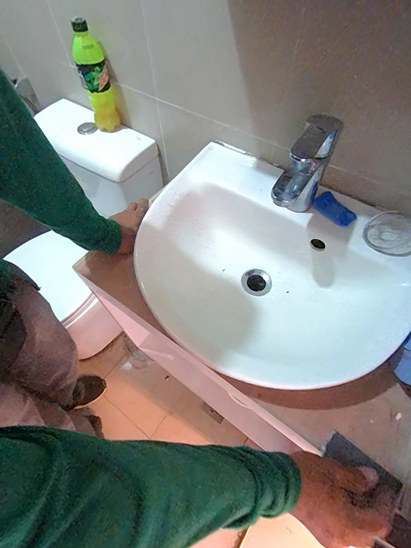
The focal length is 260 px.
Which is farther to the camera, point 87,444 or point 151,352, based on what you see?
point 151,352

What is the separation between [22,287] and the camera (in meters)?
0.517

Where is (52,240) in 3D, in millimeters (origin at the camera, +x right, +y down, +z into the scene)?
(-600, -131, 1030)

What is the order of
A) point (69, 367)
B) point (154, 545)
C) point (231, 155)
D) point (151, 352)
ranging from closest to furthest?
point (154, 545) < point (231, 155) < point (69, 367) < point (151, 352)

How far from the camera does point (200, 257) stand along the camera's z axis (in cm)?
58.6

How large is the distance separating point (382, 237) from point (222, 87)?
0.398m

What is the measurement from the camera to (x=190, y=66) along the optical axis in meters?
0.513

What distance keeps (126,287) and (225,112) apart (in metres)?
0.404

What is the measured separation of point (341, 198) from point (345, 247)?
10.2 centimetres

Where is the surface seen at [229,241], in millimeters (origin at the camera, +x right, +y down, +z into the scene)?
(53, -71, 582)

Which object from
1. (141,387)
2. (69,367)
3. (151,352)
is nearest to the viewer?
(69,367)

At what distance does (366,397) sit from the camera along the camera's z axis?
0.399 meters

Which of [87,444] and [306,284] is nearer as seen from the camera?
[87,444]

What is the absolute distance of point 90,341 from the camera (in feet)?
3.743

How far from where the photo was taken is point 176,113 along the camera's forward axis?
2.431 ft

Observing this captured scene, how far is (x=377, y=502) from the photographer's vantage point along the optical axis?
315mm

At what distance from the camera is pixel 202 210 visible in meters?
0.566

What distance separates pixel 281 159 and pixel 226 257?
224 mm

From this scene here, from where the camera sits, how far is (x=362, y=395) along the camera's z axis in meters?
0.401

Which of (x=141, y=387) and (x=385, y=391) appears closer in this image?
(x=385, y=391)

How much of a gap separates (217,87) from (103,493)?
2.030 feet

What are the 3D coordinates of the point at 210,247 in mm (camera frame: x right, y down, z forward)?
(12, -58, 587)

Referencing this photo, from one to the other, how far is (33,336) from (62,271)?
57.6 cm
